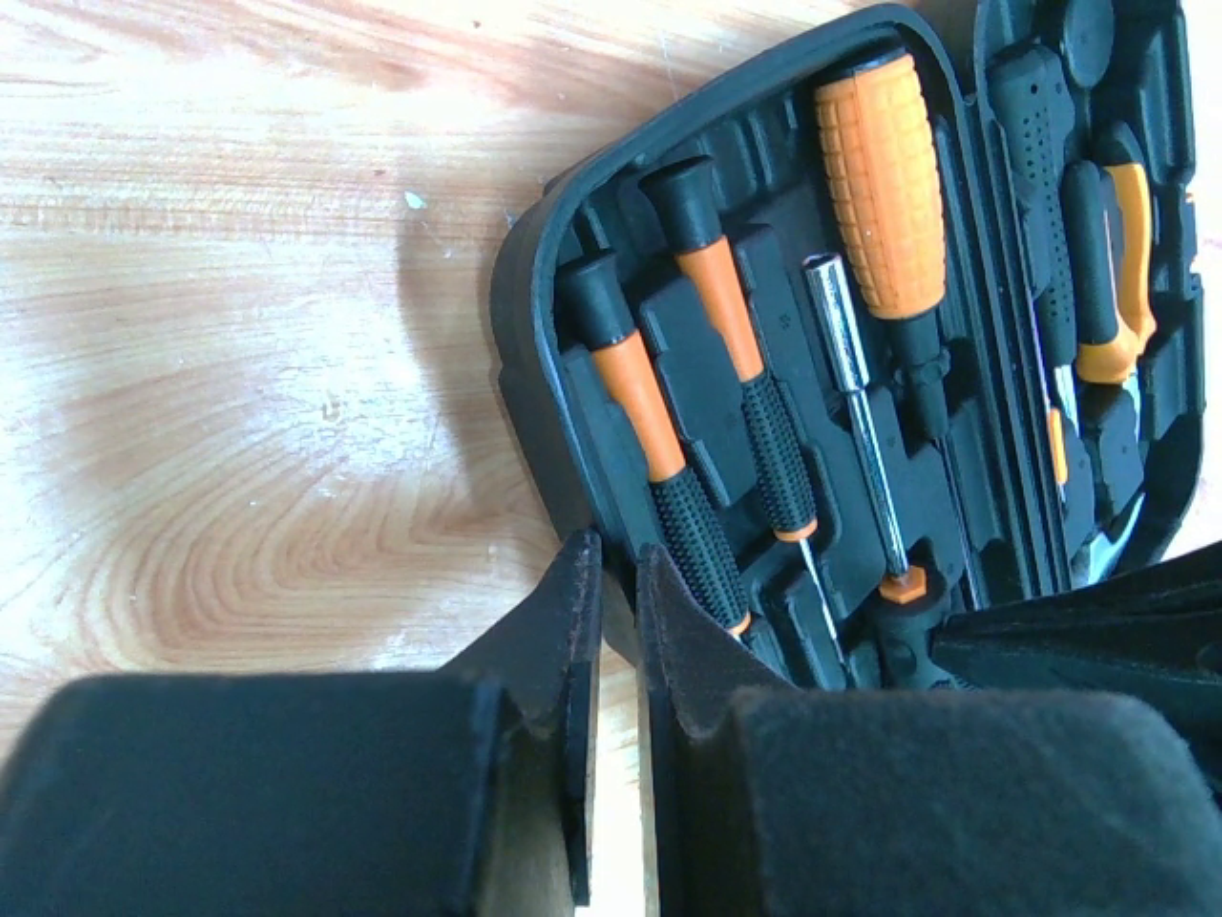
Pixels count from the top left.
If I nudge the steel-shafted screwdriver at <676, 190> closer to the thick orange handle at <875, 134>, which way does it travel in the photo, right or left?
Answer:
Right.
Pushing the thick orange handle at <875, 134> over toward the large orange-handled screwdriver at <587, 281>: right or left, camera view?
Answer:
Left.
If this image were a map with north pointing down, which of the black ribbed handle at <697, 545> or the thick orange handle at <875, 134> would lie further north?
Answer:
The black ribbed handle.
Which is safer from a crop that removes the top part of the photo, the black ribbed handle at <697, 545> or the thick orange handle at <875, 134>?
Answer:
The black ribbed handle.
